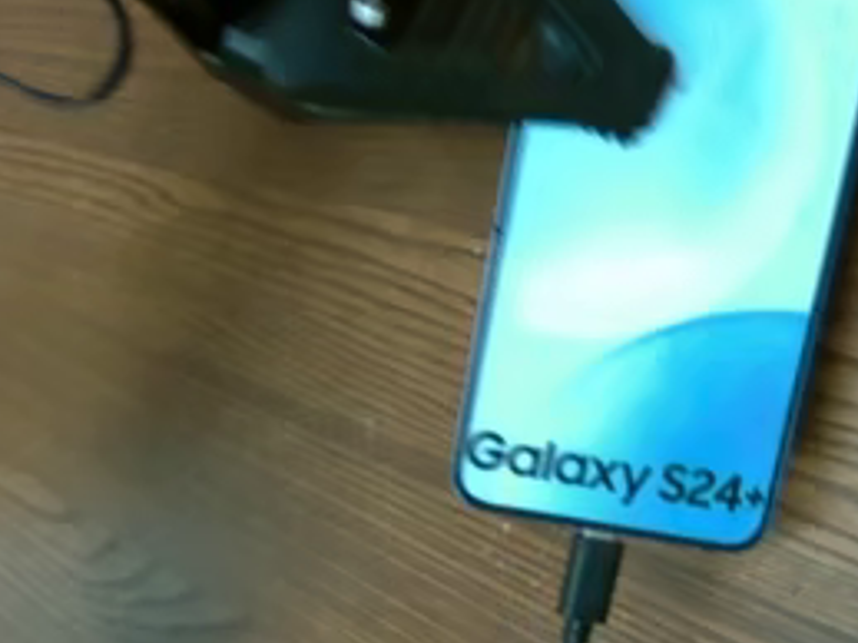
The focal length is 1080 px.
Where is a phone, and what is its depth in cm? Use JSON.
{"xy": [667, 233], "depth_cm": 23.5}
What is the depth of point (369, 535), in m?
0.380
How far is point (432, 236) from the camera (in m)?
0.354
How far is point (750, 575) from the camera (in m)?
0.285
